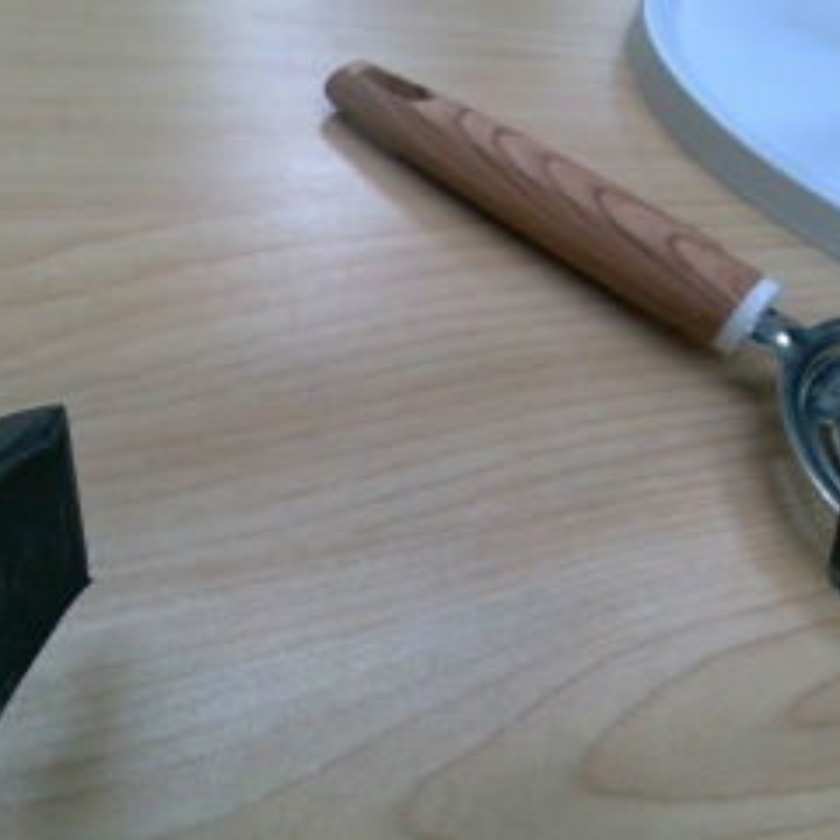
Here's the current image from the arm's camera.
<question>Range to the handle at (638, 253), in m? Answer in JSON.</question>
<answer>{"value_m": 0.162}</answer>
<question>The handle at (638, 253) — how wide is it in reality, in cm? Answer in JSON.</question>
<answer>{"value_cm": 1.8}</answer>
